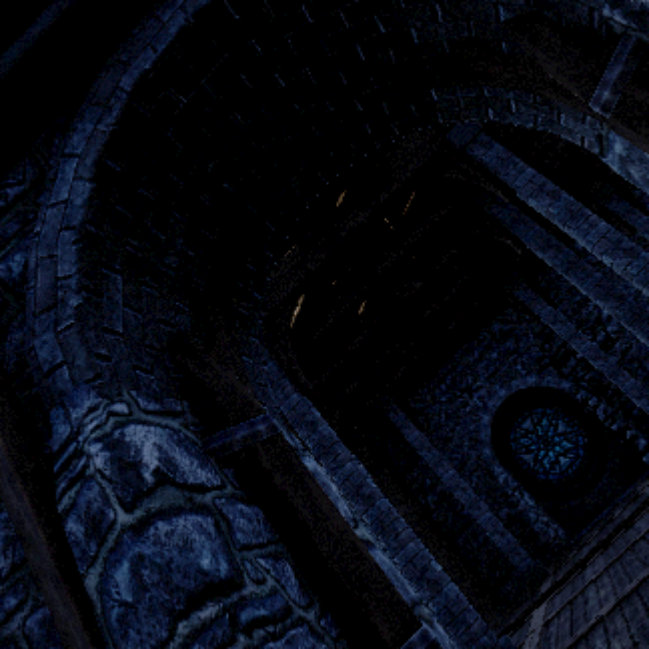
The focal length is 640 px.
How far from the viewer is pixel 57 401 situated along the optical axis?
2.79m

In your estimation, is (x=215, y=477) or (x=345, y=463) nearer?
(x=215, y=477)

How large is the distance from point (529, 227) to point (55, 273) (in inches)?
391

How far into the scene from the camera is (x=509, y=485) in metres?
19.1

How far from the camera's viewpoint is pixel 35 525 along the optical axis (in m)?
2.54

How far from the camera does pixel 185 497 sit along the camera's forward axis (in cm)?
267

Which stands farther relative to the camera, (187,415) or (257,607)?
(187,415)

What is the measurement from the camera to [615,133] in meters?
3.81

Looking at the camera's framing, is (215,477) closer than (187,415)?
Yes

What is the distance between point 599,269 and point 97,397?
19153 mm

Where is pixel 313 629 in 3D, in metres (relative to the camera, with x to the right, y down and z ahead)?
(-0.06, 1.18, 2.79)

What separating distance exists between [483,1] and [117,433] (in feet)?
9.26

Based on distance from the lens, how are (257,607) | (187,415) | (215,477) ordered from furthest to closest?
1. (187,415)
2. (215,477)
3. (257,607)

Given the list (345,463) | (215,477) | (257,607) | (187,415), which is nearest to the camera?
(257,607)

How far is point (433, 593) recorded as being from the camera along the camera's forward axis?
8.59 metres

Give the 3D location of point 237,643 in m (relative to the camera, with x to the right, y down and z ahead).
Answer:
(-0.30, 1.03, 2.31)

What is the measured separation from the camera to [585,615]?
8.46m

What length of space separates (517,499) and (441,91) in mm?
16496

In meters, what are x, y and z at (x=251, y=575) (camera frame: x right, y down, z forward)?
(-0.30, 0.95, 2.67)

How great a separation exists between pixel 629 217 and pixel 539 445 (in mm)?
7263

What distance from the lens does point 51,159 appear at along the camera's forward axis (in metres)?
3.21

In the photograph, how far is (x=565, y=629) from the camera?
8.71 metres

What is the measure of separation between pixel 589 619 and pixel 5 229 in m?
7.58
